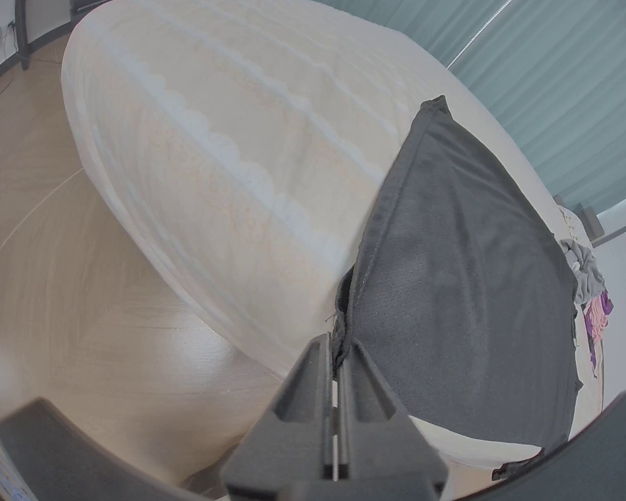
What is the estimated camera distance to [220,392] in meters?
0.403

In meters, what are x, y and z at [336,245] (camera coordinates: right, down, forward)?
(0.013, -0.002, 0.119)

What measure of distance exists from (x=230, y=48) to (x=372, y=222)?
0.676 ft

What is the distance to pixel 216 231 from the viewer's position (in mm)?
110

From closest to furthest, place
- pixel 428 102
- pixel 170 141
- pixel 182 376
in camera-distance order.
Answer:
pixel 170 141
pixel 428 102
pixel 182 376

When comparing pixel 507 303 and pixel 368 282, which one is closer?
pixel 368 282

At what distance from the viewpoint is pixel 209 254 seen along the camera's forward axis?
0.116 meters

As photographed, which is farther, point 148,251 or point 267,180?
point 148,251

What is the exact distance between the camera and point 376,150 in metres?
0.161

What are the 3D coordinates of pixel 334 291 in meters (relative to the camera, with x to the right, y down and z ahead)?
(0.011, 0.022, 0.112)

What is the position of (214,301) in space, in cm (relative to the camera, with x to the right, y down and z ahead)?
(-7.4, 3.9, 15.3)

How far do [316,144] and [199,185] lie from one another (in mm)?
81

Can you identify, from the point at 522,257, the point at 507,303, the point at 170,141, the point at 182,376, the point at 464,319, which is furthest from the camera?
the point at 182,376

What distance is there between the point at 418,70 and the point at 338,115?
461 mm

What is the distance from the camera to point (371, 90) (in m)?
0.204

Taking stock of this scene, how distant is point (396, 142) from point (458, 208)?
0.088 m

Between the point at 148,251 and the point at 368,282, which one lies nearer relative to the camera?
the point at 368,282

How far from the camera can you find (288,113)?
0.447 feet

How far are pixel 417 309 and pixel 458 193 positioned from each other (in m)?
0.142

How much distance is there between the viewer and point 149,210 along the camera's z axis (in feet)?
0.421

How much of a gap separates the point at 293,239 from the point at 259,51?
196 mm

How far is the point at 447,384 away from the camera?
10.8cm

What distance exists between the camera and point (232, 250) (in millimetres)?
111
